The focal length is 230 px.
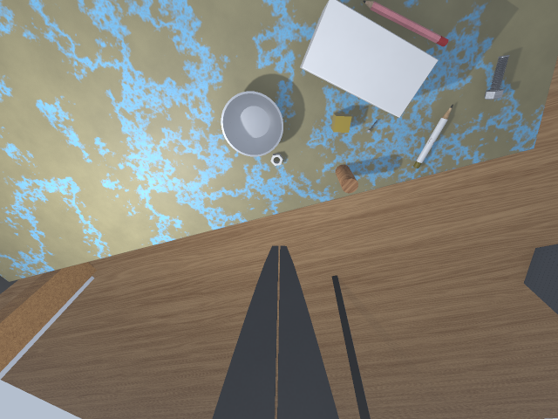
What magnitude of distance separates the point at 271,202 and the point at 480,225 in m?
1.510

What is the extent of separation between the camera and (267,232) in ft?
4.733

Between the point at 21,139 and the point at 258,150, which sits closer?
the point at 258,150

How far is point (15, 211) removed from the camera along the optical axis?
503 millimetres

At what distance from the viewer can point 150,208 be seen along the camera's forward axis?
48.3cm

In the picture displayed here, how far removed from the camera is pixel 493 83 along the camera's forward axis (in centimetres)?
33.2

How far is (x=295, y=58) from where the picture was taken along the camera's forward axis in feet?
1.092

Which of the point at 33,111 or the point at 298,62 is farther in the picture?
the point at 33,111

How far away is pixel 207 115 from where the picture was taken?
38.0 cm

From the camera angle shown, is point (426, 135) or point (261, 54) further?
point (426, 135)

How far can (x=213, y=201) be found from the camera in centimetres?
46.8

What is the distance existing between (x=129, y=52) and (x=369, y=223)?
4.371 ft

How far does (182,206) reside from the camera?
478 mm

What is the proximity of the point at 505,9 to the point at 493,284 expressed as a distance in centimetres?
195.8

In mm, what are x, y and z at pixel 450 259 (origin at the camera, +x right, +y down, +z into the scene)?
(1135, 332, 1501)

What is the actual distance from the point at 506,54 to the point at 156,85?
0.517 m

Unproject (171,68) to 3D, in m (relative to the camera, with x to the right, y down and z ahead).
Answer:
(-0.164, -0.215, 0.346)

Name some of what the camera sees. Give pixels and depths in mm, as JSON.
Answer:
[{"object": "box", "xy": [366, 58], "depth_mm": 270}, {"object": "block", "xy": [341, 122], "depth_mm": 354}, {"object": "bolt", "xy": [497, 79], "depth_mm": 326}, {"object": "pen", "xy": [432, 139], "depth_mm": 376}, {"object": "pencil", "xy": [406, 23], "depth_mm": 300}, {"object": "nut", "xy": [276, 162], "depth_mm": 412}]
